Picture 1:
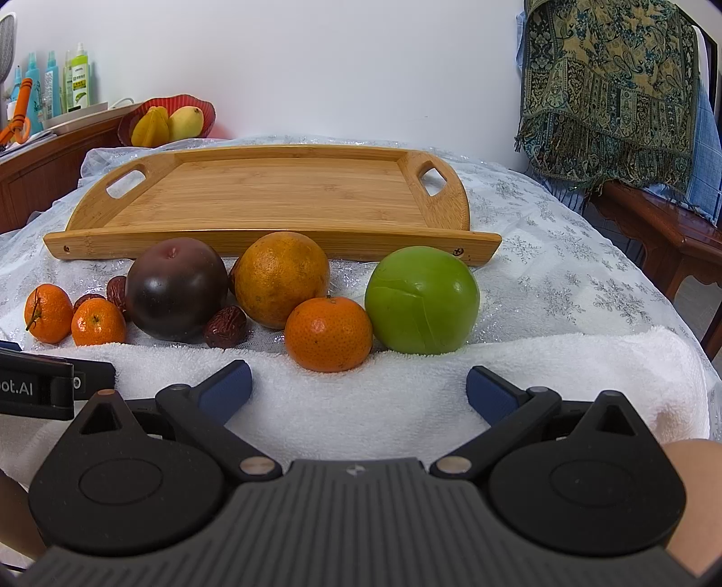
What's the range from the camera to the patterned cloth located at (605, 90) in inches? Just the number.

20.3

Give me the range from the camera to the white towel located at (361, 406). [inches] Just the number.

5.4

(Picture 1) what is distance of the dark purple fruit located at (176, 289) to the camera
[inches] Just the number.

6.2

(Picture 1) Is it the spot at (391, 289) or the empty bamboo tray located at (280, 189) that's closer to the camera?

spot at (391, 289)

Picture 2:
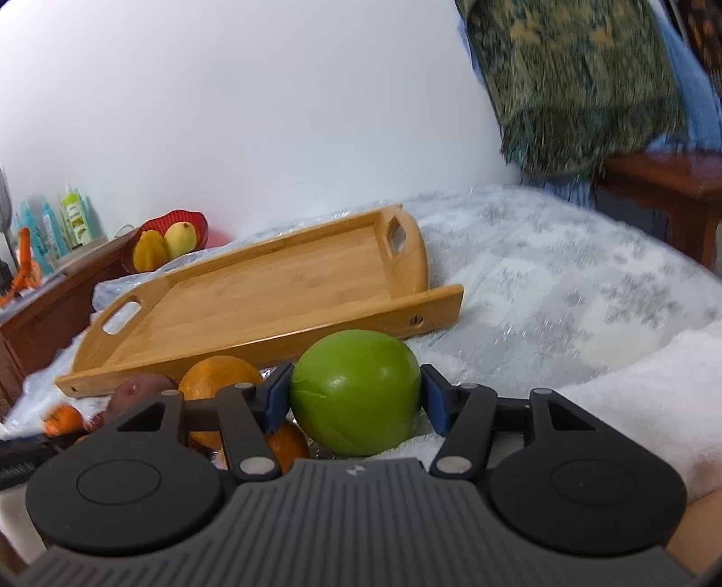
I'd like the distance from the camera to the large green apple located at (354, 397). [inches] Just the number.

4.3

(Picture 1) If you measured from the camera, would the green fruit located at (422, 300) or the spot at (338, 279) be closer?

green fruit located at (422, 300)

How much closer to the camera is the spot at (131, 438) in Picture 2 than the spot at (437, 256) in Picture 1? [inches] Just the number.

4.0

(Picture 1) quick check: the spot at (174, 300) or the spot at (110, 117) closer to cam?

spot at (174, 300)

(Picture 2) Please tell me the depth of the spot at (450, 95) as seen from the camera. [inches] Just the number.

25.6

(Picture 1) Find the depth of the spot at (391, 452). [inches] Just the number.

4.7

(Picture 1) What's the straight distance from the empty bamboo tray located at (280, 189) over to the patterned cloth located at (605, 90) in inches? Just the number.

30.2

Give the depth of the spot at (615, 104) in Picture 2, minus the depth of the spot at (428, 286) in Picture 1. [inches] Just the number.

13.3

